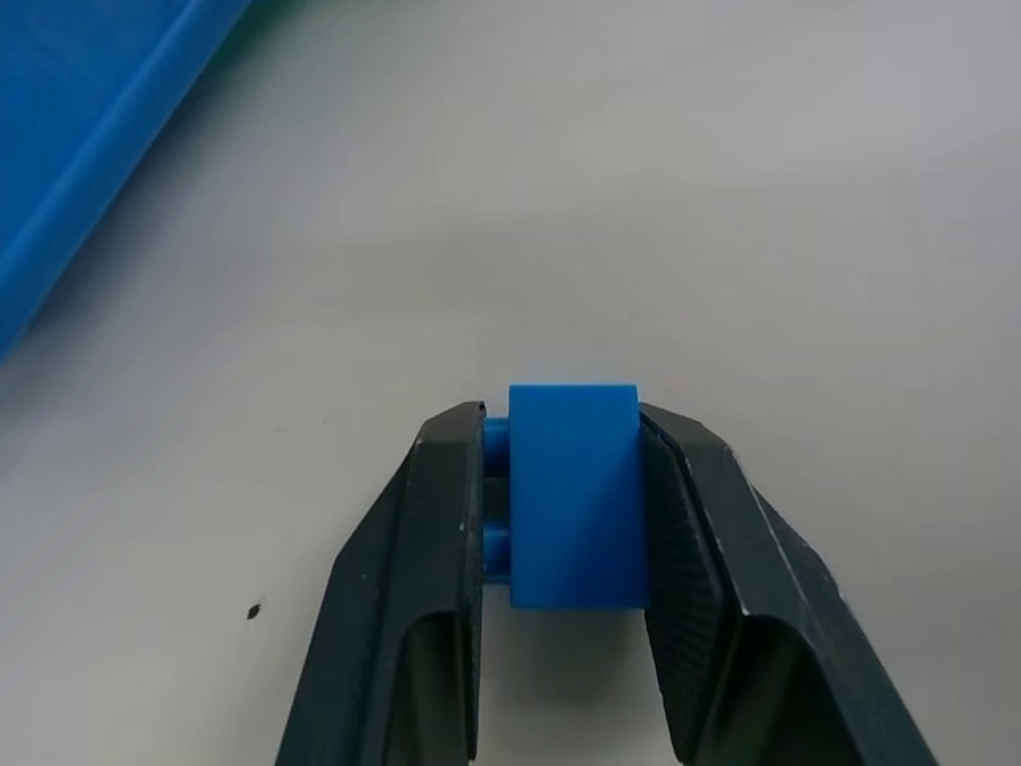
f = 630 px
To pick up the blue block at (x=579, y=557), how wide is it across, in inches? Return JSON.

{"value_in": 0.7}

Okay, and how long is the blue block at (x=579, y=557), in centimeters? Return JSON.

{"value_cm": 2.9}

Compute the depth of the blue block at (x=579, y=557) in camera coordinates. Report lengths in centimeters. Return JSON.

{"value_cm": 8.0}

